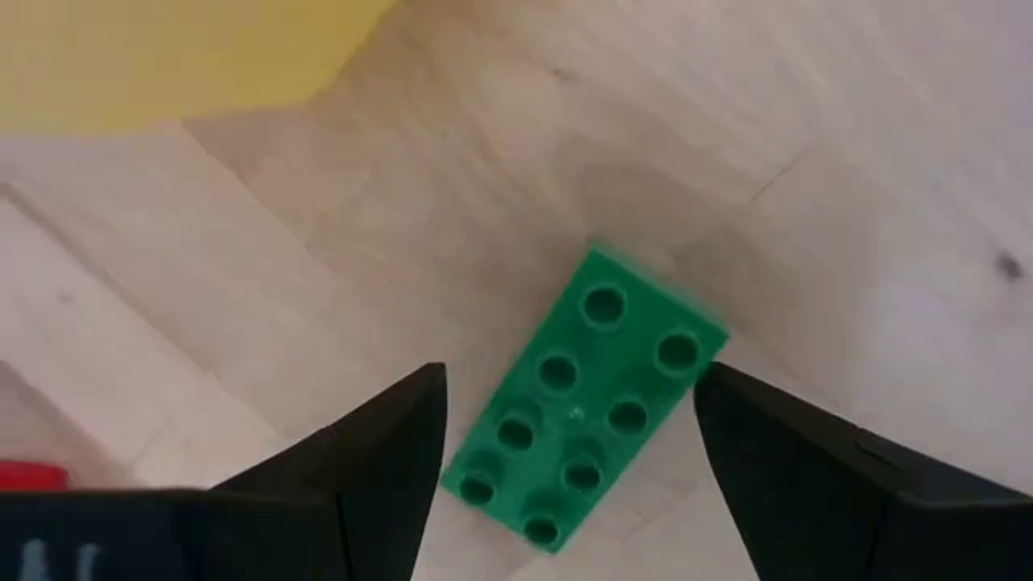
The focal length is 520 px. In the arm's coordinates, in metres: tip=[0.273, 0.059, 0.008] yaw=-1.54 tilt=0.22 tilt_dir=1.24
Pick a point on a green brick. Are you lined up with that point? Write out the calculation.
Green brick: at (583, 415)
Going straight down, the gripper lands at: (568, 382)
Offset right in the picture ≈ 0.004 m
Offset up in the picture ≈ -0.005 m
Picture right, in the arm's axes = (cos(yaw), sin(yaw)) = (cos(-1.54), sin(-1.54)) = (0.031, -1.000)
Picture up, in the arm's axes = (-sin(yaw), cos(yaw)) = (1.000, 0.031)
Move = offset right × picture right + offset up × picture up = 0.004 × (0.031, -1.000) + (-0.005) × (1.000, 0.031) = (-0.005, -0.004) m
Goal = tip + move = (0.273, 0.059) + (-0.005, -0.004) = (0.268, 0.055) m
Distance to move = √((-0.005)² + (-0.004)²) = 0.006 m
Lined up (within 0.02 m)? 0.006 < 0.02, so yes
